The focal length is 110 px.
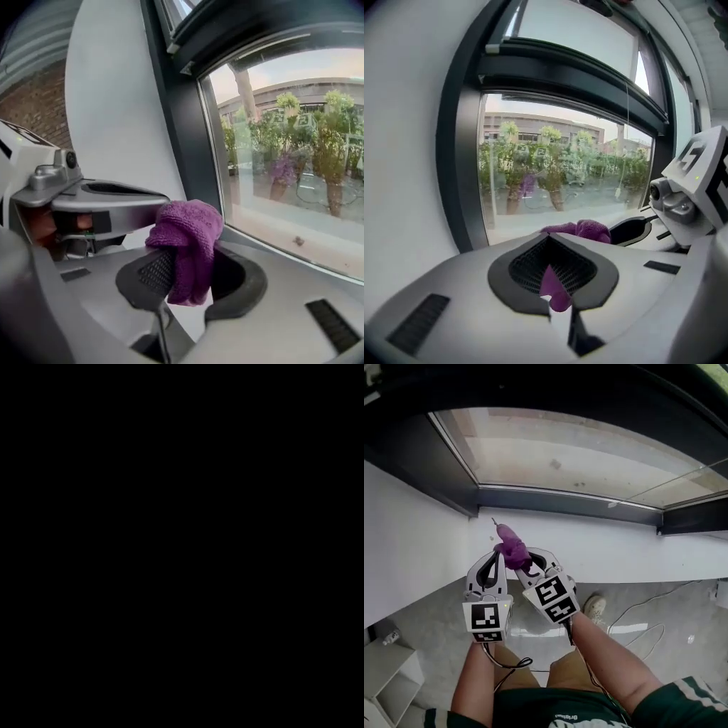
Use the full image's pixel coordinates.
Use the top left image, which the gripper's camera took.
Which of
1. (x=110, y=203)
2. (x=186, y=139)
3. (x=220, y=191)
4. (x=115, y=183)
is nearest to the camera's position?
(x=110, y=203)

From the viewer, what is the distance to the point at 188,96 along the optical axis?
0.261m

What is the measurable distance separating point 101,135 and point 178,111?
20.7cm

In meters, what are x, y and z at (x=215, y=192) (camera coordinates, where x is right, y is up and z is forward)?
(0.121, -0.037, 0.373)

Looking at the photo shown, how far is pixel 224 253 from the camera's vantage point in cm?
6.7

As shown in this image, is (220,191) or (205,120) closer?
(205,120)

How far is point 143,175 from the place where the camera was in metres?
0.296

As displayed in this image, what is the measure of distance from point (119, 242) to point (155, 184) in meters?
0.206

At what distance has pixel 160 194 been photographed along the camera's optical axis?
0.369 feet

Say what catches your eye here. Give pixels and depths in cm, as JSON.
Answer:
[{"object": "cloth", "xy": [188, 238], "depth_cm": 7.8}]

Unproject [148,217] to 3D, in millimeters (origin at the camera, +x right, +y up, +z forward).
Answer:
(-30, -30, 90)

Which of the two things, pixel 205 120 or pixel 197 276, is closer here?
pixel 197 276

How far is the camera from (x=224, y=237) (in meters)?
0.359

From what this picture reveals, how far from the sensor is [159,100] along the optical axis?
268 millimetres

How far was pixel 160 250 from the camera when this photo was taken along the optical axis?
0.256 feet

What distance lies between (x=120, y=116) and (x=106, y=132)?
0.175 feet

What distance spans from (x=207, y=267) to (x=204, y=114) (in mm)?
362

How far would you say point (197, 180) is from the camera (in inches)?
12.67
